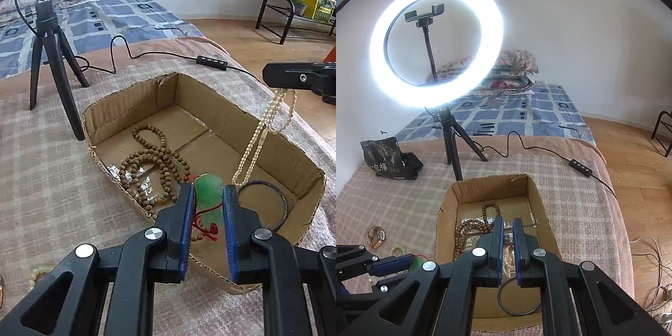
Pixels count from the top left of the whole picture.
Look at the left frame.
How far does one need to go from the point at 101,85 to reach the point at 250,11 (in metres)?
1.985

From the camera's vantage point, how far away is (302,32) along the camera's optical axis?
169.5 cm

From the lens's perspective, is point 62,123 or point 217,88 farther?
point 217,88

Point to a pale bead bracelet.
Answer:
(38, 276)

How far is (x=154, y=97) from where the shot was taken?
32.0 centimetres

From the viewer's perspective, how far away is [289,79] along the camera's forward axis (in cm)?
12.5

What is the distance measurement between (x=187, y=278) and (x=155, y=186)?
0.367 ft

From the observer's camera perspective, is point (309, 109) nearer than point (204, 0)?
Yes

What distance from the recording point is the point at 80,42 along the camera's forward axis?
0.522m

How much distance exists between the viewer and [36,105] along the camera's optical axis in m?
0.348

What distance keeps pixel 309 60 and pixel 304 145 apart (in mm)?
1488

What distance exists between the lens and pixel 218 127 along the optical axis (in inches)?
12.26

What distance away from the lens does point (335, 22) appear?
1.591 meters

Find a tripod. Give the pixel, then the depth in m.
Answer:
[52, 49], 0.241 m

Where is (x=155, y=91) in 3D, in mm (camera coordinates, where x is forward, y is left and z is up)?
(313, 20, 110)

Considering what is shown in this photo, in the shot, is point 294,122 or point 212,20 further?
point 212,20

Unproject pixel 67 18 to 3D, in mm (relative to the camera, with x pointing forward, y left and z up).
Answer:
(670, 424, 546)

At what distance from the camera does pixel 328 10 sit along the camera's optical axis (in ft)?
4.252

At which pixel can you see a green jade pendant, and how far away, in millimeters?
(210,195), 122 millimeters

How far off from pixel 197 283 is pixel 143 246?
0.530 ft

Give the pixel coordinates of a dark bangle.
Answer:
[286,203]

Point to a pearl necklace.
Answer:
(261, 137)

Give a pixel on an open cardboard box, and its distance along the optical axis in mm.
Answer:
(133, 93), 291 mm
